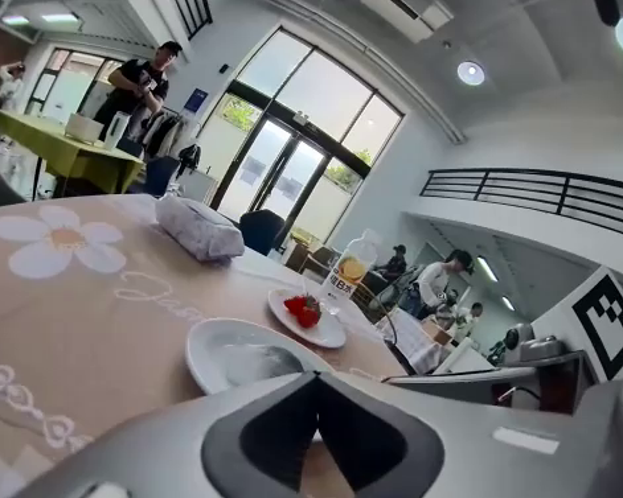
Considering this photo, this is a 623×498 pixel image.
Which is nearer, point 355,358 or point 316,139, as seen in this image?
point 355,358

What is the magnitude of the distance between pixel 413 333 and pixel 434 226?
13.355 ft

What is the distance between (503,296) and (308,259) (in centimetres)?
518.3

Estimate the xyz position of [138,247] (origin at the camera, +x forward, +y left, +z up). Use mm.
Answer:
(234, 243, 9)

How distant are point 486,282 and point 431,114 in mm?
4495

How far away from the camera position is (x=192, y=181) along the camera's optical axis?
10.698ft

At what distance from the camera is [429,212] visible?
158.85 inches

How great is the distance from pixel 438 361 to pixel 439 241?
4454mm

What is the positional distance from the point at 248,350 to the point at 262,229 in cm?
145.2

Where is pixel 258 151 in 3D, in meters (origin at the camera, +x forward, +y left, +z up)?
(3.966, 1.087, 2.045)

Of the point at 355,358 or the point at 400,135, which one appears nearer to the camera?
the point at 355,358

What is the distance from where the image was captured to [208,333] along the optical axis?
16.1 centimetres

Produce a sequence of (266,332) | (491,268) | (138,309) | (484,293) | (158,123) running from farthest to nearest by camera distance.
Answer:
(484,293) > (491,268) > (158,123) > (266,332) > (138,309)

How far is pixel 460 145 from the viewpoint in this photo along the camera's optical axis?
13.094 ft

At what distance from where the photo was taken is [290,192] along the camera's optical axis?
429.5 centimetres

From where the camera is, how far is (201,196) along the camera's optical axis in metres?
3.375

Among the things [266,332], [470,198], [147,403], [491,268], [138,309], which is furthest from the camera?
[491,268]

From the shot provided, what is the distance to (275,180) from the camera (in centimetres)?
417.8

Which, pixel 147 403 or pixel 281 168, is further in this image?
pixel 281 168

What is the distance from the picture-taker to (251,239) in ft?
5.126

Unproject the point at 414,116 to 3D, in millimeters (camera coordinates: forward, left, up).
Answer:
(4022, -2347, 3166)

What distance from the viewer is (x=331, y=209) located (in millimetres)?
4493

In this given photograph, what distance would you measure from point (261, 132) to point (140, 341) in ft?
15.083
